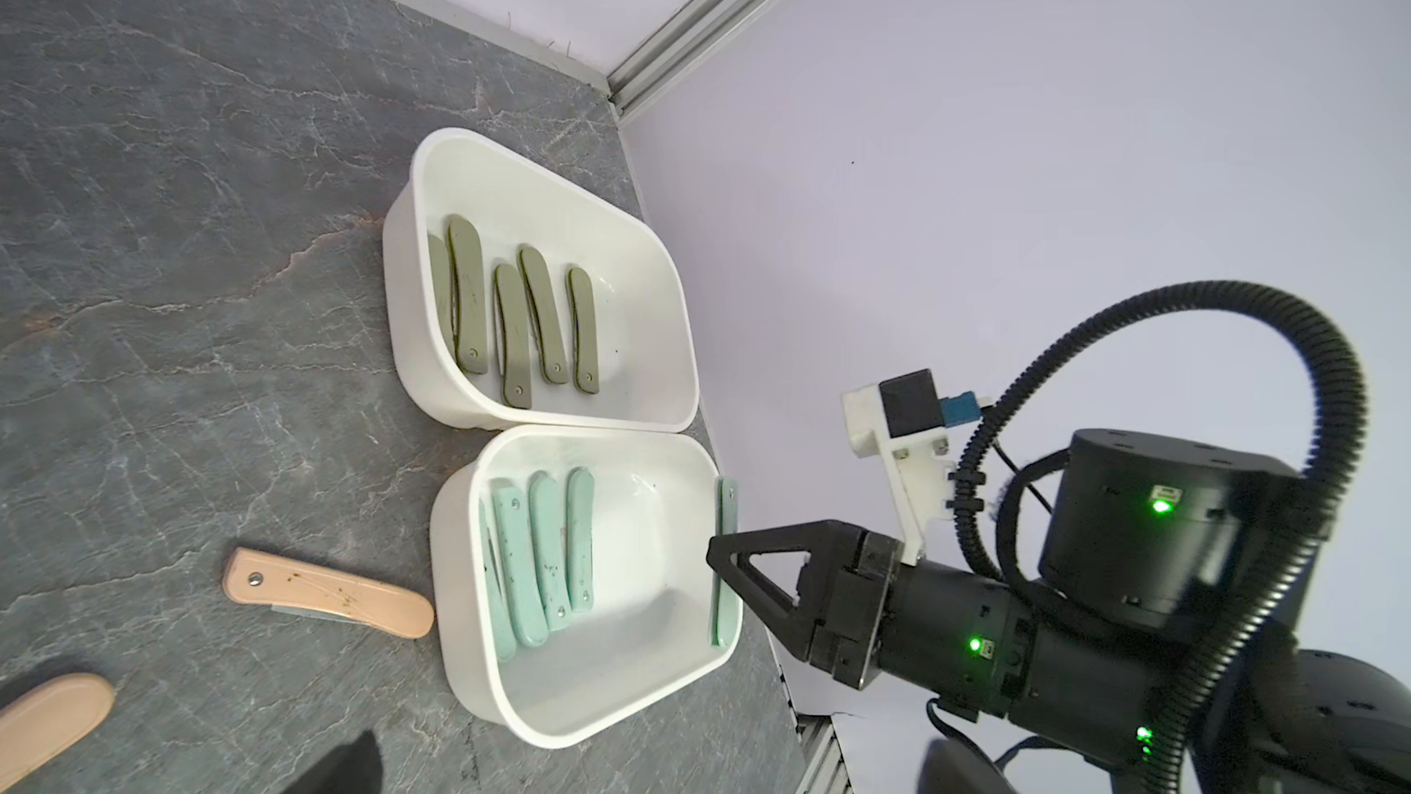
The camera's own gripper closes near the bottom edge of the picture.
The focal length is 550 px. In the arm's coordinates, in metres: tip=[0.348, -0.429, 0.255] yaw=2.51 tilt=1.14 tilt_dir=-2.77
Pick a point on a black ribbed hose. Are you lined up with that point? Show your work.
Black ribbed hose: pixel (1283, 566)
Spot straight below the gripper: (219, 738)
Error right in the picture ≈ 0.162 m
Error up in the picture ≈ 0.045 m
Picture right, in the arm's axes = (cos(yaw), sin(yaw)) = (cos(2.51), sin(2.51)) = (-0.807, 0.590)
Picture up, in the arm's axes = (-sin(yaw), cos(yaw)) = (-0.590, -0.807)
Move = error right × picture right + error up × picture up = 0.162 × (-0.807, 0.590) + 0.045 × (-0.590, -0.807) = (-0.157, 0.059) m
New position = tip + move = (0.348, -0.429) + (-0.157, 0.059) = (0.191, -0.370) m
Length of the move = √((-0.157)² + 0.059²) = 0.168 m
Lined up (within 0.02 m)? 0.168 ≥ 0.02, so no
